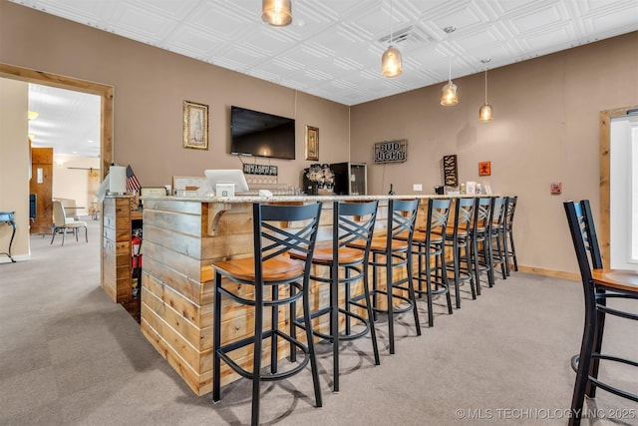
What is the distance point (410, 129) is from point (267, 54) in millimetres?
2901

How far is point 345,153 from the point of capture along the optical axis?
691 cm

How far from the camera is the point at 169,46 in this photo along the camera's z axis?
419cm

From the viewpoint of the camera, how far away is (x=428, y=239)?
2.69m

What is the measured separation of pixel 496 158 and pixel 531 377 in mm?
3728

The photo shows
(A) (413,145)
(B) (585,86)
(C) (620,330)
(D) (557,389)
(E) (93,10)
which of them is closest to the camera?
(D) (557,389)

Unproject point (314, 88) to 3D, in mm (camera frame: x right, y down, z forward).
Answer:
(-83, -2296, 5871)

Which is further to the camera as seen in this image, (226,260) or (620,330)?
(620,330)

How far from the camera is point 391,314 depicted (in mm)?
2213

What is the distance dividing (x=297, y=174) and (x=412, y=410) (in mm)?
4851

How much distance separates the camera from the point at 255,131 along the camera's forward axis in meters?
5.28

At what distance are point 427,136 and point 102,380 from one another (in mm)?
5500

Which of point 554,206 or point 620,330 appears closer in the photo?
point 620,330

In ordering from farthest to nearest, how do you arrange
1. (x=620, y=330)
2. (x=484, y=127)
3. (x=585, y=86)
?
(x=484, y=127) → (x=585, y=86) → (x=620, y=330)

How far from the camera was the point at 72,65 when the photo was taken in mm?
3580

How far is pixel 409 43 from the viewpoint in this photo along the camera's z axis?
4.12m

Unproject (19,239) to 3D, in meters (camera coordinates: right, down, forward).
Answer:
(-4.95, 0.44, 5.26)

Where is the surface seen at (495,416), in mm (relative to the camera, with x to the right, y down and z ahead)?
(899, 1033, 1618)

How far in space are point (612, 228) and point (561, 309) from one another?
5.71 ft

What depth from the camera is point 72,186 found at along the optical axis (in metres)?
14.7

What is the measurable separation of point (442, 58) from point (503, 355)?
398cm

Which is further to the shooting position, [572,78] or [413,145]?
[413,145]

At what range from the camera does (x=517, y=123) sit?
183 inches
